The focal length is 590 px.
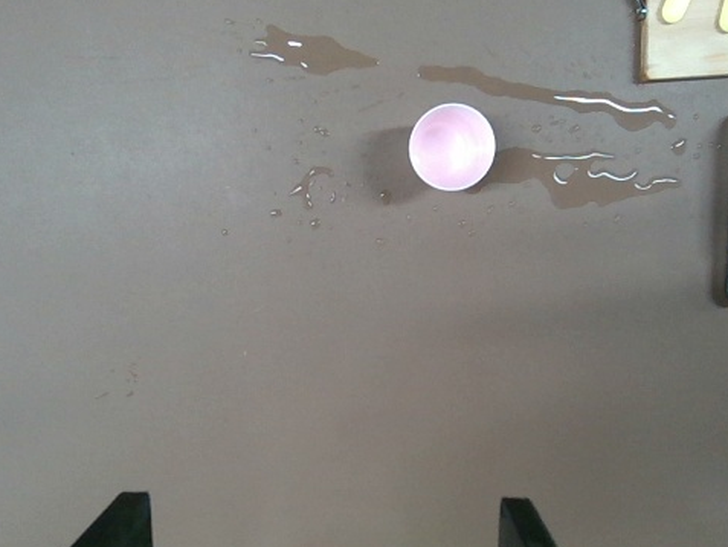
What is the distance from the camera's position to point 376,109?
0.611 metres

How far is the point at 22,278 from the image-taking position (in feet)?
2.081

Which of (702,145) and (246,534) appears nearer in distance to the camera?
(702,145)

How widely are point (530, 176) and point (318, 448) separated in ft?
1.246

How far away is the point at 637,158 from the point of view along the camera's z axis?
0.621 metres

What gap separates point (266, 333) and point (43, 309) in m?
0.244

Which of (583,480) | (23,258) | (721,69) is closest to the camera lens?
(721,69)

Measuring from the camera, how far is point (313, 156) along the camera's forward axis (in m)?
0.617

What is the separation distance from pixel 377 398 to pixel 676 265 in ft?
1.171

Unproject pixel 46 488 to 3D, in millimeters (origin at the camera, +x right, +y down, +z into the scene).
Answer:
(-372, 251, 675)

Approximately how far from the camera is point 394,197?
2.052ft

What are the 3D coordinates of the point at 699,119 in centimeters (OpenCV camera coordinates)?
(34.6, -15.8, 61.5)

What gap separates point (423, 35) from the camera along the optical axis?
60.0cm

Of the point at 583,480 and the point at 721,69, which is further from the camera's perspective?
the point at 583,480

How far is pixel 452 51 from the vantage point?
602mm

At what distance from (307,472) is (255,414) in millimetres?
92

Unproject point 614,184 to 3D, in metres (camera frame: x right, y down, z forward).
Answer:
(0.263, -0.093, 0.625)

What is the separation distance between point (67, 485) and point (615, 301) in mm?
659

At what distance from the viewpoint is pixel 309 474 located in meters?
0.675

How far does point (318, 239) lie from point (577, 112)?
0.974ft

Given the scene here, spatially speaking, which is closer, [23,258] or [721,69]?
[721,69]

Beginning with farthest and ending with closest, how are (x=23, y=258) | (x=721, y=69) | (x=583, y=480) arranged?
1. (x=583, y=480)
2. (x=23, y=258)
3. (x=721, y=69)

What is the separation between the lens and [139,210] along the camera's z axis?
62.4 centimetres
